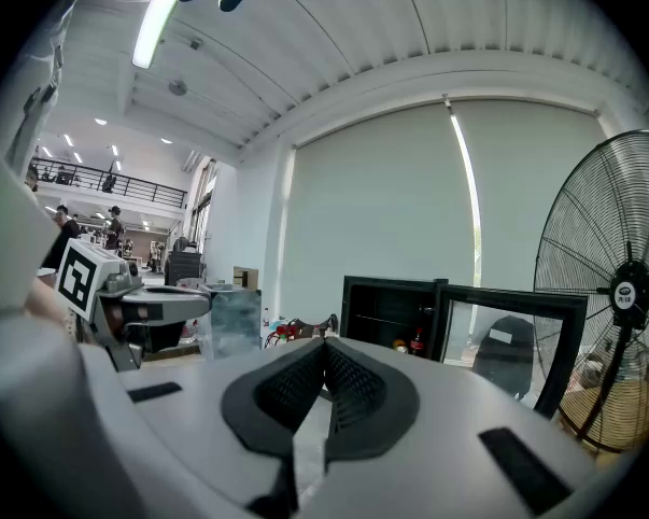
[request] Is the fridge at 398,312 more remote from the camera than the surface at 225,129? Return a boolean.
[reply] False
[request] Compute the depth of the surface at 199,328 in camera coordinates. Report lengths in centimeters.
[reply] 136.8 centimeters.
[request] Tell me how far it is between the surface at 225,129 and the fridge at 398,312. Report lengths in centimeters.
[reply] 312.5 centimeters.
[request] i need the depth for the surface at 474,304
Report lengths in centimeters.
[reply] 30.2 centimeters.
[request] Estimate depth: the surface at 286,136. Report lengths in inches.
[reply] 70.7 inches.
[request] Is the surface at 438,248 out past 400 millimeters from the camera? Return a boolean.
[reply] True
